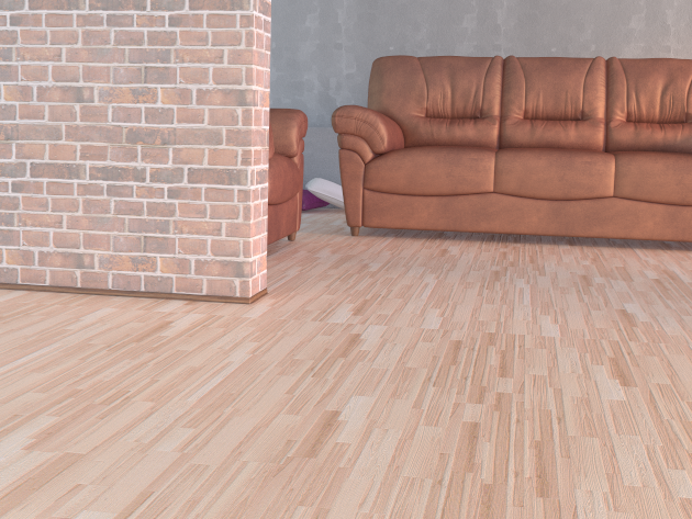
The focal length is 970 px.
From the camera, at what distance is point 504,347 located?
2507 millimetres

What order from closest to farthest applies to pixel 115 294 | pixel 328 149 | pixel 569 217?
1. pixel 115 294
2. pixel 569 217
3. pixel 328 149

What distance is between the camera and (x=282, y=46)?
6559 millimetres

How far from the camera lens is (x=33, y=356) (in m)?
2.28

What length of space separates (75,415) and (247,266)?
3.94 ft

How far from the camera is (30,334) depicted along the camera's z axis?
251 cm

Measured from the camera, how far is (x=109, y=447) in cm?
167

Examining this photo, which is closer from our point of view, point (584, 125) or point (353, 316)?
point (353, 316)

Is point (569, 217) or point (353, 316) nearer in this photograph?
point (353, 316)

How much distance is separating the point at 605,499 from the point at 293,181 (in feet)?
9.83

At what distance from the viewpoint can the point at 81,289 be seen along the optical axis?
3.09 m

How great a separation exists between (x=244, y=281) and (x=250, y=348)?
1.98 feet

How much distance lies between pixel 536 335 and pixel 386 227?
7.29ft

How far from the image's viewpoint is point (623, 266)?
4.07 meters

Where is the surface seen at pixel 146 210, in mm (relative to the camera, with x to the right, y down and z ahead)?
(-621, -154, 3023)

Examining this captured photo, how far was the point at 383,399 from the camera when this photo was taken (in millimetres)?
1998

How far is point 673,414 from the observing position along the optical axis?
196 cm

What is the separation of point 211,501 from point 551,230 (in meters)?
3.49

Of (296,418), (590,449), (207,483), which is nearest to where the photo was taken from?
(207,483)

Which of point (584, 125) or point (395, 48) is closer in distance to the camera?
point (584, 125)

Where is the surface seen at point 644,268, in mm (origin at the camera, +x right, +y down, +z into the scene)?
(1223, 35, 4017)

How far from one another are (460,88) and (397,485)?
4.09m

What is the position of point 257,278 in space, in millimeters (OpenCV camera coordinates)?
(-280, 59, 3077)
